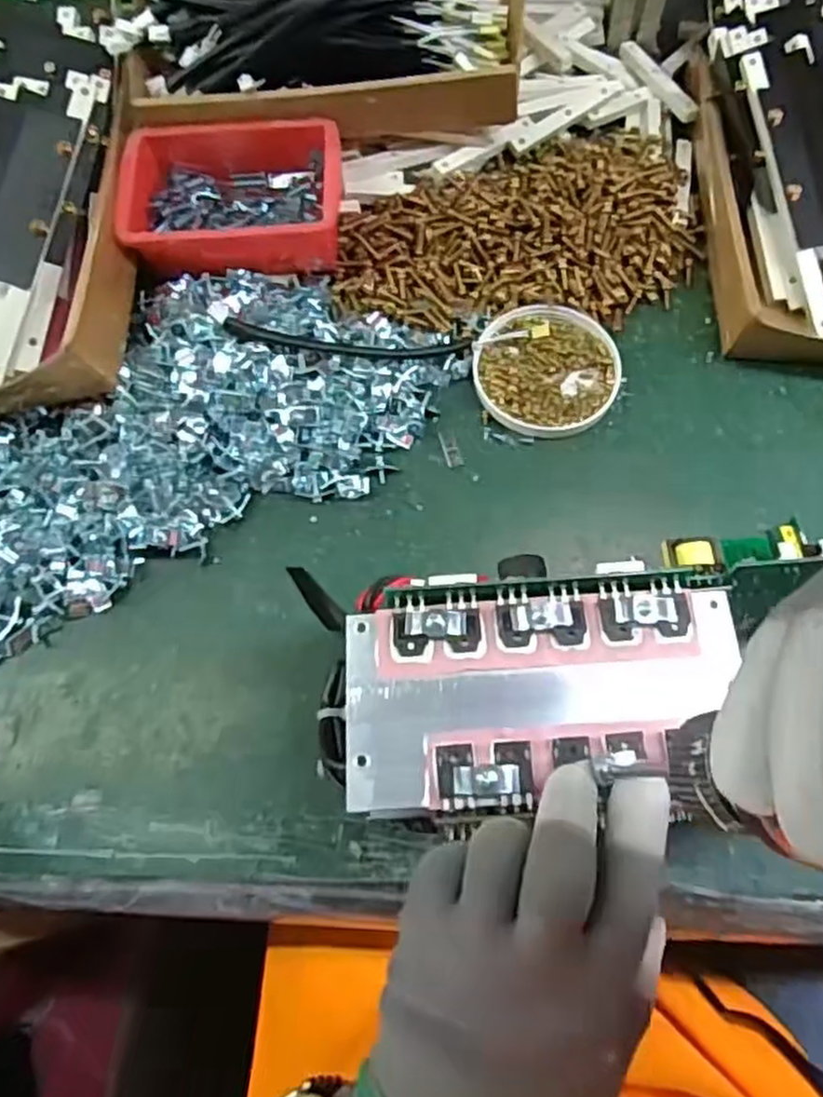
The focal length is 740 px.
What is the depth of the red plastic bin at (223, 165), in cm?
51.6
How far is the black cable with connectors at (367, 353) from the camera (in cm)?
48.1
